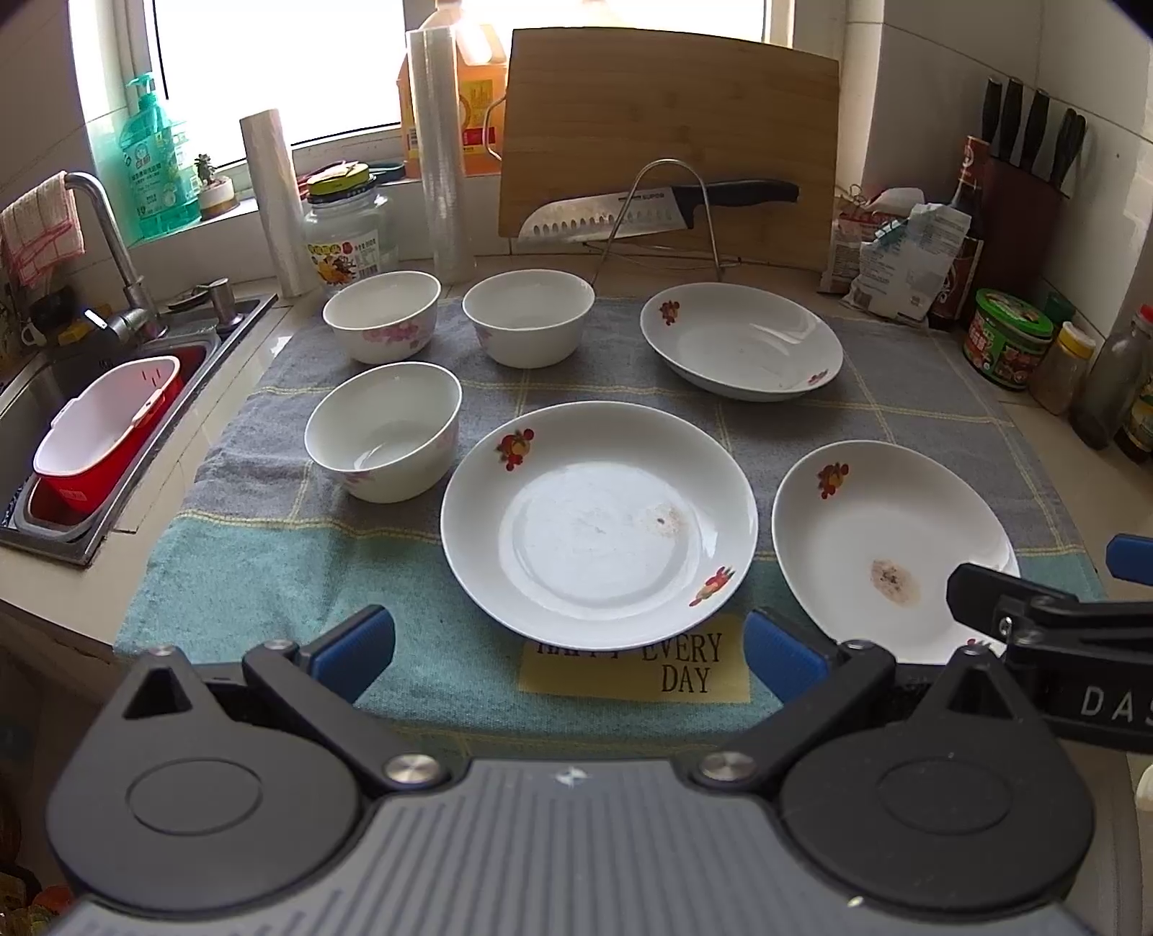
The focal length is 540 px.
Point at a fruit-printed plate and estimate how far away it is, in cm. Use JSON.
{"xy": [594, 524], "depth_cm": 32.7}
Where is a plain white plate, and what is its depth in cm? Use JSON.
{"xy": [742, 343], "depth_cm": 46.6}
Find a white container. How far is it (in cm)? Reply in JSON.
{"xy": [506, 307], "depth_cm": 46.5}
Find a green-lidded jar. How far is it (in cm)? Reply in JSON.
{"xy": [1010, 336], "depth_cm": 40.6}
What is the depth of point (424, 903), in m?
0.037
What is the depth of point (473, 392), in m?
0.425
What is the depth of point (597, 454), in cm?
36.1
